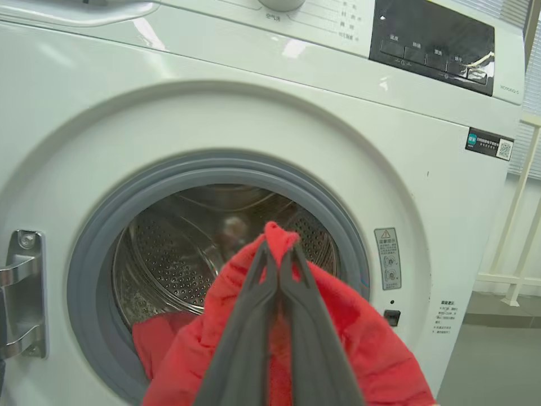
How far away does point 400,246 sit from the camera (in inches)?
11.79

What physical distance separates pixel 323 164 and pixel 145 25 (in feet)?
0.605

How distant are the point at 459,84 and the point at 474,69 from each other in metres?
0.026

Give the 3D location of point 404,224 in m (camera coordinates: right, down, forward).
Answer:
(0.143, 0.024, 0.290)

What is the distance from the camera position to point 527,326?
1.094 metres

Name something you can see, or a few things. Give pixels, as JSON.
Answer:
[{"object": "red garment", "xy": [366, 344]}]

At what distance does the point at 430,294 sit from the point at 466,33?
279 millimetres

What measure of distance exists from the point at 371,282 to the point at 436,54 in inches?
9.69

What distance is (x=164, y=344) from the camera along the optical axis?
0.346m

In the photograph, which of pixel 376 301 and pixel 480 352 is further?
pixel 480 352

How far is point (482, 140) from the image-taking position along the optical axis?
0.275 metres

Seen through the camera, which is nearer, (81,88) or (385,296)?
(81,88)

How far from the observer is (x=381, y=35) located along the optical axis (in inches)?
9.57

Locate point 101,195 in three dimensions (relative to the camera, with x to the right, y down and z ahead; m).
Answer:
(-0.141, -0.006, 0.237)

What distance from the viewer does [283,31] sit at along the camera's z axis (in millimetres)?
227

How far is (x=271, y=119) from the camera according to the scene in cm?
24.1

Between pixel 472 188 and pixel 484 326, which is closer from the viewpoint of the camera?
pixel 472 188

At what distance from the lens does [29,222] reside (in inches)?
9.14
